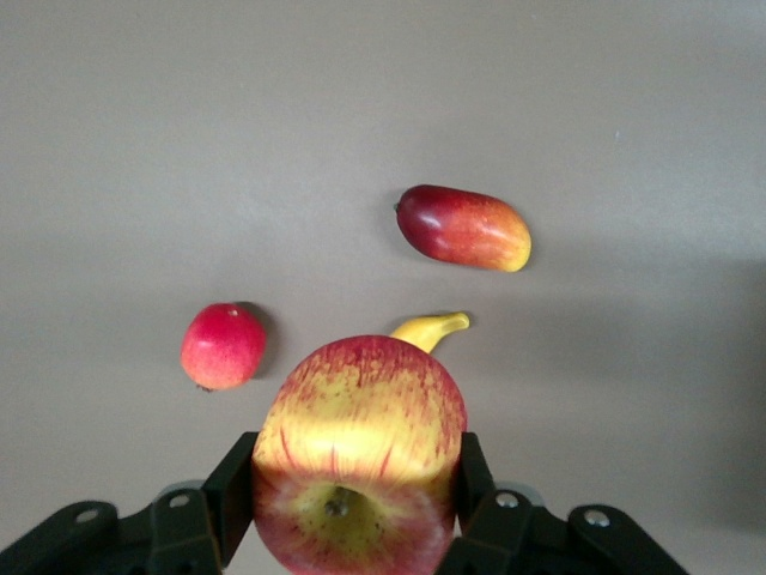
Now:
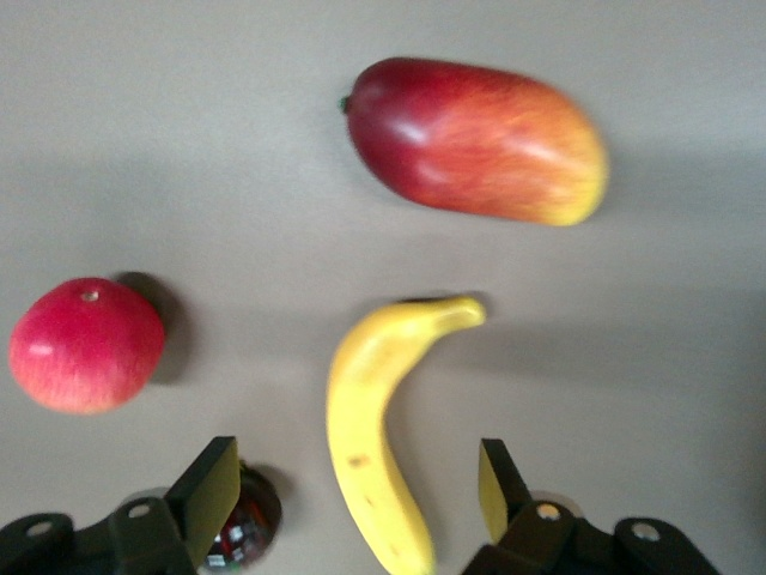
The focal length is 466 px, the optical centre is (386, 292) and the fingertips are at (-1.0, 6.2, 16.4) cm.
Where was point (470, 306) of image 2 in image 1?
[462, 316]
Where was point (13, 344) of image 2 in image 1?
[190, 340]
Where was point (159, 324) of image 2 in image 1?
[264, 333]
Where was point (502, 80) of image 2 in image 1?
[480, 199]
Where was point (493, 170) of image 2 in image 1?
[476, 242]
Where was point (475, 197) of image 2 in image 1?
[467, 256]
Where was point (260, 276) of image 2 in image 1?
[330, 303]
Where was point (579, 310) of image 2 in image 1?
[522, 319]
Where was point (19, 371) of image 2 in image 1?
[194, 357]
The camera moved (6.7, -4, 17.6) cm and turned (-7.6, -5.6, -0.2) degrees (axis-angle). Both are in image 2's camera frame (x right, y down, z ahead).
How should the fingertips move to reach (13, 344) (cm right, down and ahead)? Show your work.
In image 1: (190, 340)
Lens distortion: small
Corrected for the turn = (190, 340) rotated by (7.6, 5.6, 0.2) degrees = (242, 277)
Shift in x = 242 - 13 = 229 px
Pixels from centre = 242 - 386 = -144 px
Depth = (focal length * move right - pixels from centre * move ahead) / shift = (466 * 6.7 - (-144) * 17.6) / 229 = (3122.2 - (-2534.4)) / 229 = 5656.6 / 229 = 24.7 cm
Right of the camera ≈ -20.0 cm
Down from the camera ≈ 2.8 cm
Offset = (right, down, depth) - fingertips = (-20.0, 2.8, 24.7) - (-1.0, 6.2, 16.4) = (-19.0, -3.4, 8.3) cm
Would the fingertips close on that exact spot? no
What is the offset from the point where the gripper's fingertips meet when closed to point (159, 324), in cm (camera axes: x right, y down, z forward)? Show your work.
In image 1: (264, 333)
Lens distortion: small
Corrected for the turn = (264, 333) rotated by (7.6, 5.6, 0.2) degrees = (312, 270)
Shift in x = 312 - 159 = 153 px
Pixels from centre = 312 - 386 = -74 px
Depth = (focal length * move right - pixels from centre * move ahead) / shift = (466 * 6.7 - (-74) * 17.6) / 153 = (3122.2 - (-1302.4)) / 153 = 4424.6 / 153 = 28.9 cm
Right of the camera = (x - centre x) * depth / focal length = (159 - 386) * 28.9 / 466 = -14.1 cm
Down from the camera = (y - centre y) * depth / focal length = (324 - 292) * 28.9 / 466 = 2.0 cm
Offset = (right, down, depth) - fingertips = (-14.1, 2.0, 28.9) - (-1.0, 6.2, 16.4) = (-13.1, -4.2, 12.5) cm
Would the fingertips close on that exact spot? no
